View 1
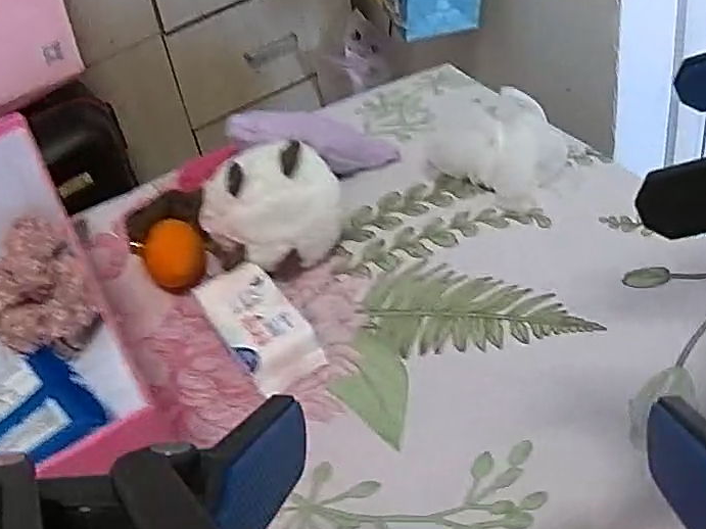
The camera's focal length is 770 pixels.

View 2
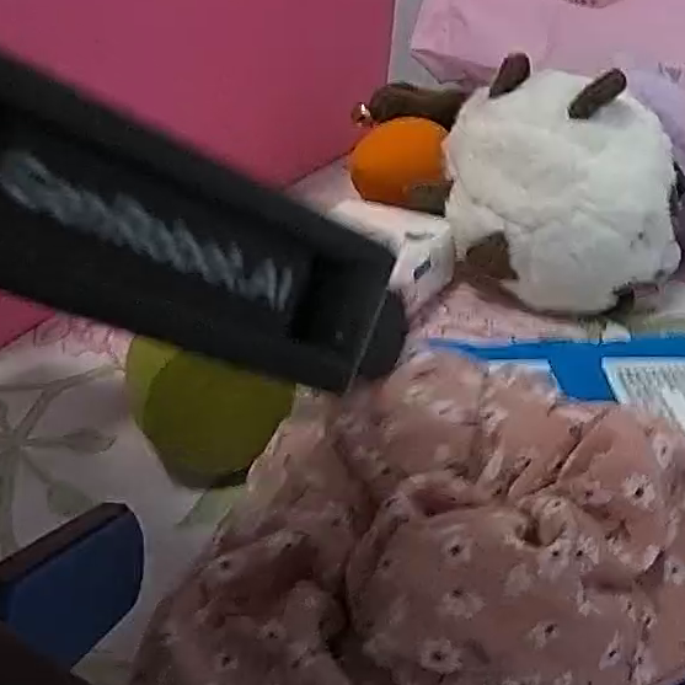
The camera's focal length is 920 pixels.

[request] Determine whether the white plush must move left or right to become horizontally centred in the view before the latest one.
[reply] Left.
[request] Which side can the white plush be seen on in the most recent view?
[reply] Right.
